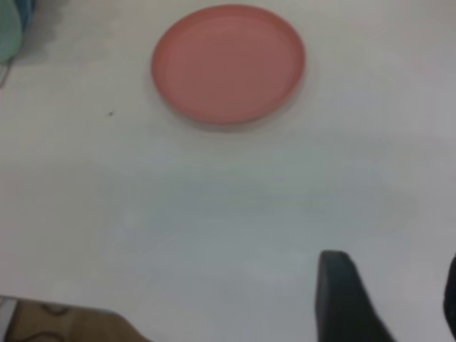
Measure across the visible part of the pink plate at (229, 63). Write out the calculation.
Physical span ≈ 20.1 cm
Edges: (152, 64), (304, 64)
Span in the image = 304 - 152 = 152 px
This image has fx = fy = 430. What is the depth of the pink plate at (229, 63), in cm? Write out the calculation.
Distance = focal length · physical span / span in the image = 430 · 20.1 / 152 = 56.9 cm
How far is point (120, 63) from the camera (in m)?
0.606
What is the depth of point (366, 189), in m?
0.482
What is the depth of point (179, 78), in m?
0.577
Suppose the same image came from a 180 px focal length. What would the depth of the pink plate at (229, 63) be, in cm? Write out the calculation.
Distance = focal length · physical span / span in the image = 180 · 20.1 / 152 = 23.8 cm
